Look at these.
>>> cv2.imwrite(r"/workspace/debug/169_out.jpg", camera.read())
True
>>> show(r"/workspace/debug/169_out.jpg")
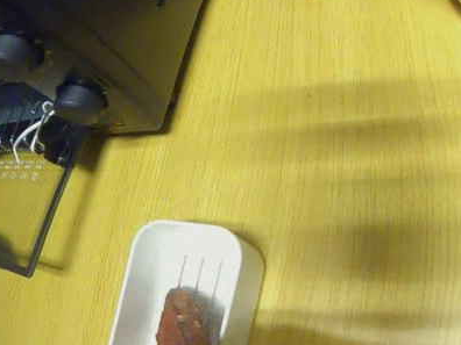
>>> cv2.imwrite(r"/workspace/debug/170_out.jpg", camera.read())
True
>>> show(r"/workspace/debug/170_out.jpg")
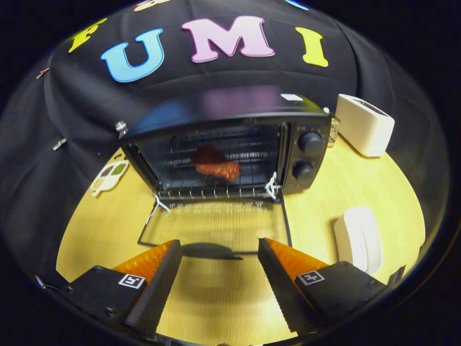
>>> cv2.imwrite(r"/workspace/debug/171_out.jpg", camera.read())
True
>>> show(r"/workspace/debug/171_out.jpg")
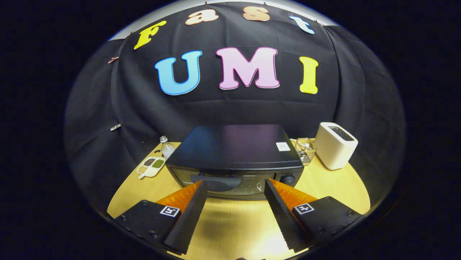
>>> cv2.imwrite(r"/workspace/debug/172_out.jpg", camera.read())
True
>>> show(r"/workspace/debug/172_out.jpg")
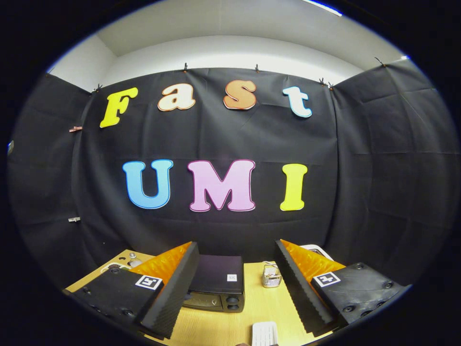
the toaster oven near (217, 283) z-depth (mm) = 338
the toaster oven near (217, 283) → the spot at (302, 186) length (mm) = 721
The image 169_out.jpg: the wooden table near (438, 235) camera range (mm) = 190
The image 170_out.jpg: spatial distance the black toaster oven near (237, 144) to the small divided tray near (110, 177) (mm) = 425
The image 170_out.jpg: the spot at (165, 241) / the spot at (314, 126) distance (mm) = 332
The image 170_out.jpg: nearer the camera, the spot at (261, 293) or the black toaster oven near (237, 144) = spot at (261, 293)
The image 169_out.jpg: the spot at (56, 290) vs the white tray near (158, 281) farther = spot at (56, 290)
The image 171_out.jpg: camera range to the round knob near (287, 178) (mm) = 220
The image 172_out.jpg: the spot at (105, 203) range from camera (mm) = 740
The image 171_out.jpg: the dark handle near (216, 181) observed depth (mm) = 218
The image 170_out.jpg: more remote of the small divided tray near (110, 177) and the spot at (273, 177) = small divided tray near (110, 177)
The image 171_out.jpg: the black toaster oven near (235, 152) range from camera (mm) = 272
